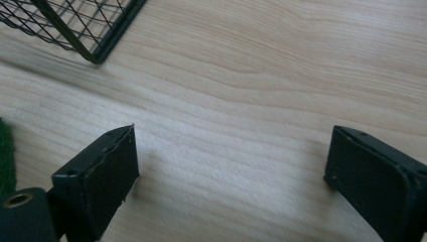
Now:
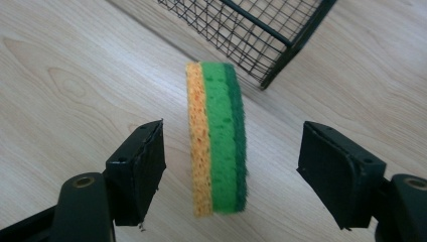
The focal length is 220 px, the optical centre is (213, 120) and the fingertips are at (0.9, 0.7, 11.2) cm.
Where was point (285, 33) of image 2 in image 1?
out of view
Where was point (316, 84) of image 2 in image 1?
[187, 36]
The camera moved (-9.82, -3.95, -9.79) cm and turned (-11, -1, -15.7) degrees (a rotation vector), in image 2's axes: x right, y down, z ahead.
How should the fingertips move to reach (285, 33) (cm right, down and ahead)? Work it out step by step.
Same point in image 1: out of view, so can't triangulate
Depth by eye ≈ 22.4 cm
Right of the camera = (x − centre x) × depth / focal length = (285 − 213) × 22.4 / 220 = 7.3 cm
Down from the camera = (y − centre y) × depth / focal length = (33 − 120) × 22.4 / 220 = -8.9 cm
From the fingertips = (right, down, depth) − fingertips = (7.3, -8.9, 22.4) − (0.9, 0.7, 11.2) = (6.4, -9.6, 11.2) cm
Between the fingers? no
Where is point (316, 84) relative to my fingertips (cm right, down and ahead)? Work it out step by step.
Same point in image 1: (187, 36)
Lens distortion: small
Corrected for the turn = (187, 36) rotated by (11, 1, 15.7) degrees = (221, -20)
Parallax in y = -20 − 84 = -104 px
Pixels from centre = -20 − 120 = -140 px
Depth = (focal length × move down − pixels from centre × move ahead) / parallax = (220 × (-3.95) − (-140) × (-9.79)) / (-104) = (-869 − 1370.6) / (-104) = -2239.6 / (-104) = 21.5 cm
Right of the camera ≈ 10.2 cm
Down from the camera ≈ -3.6 cm
From the fingertips = (right, down, depth) − fingertips = (10.2, -3.6, 21.5) − (0.9, 0.7, 11.2) = (9.3, -4.3, 10.3) cm
Between the fingers? no
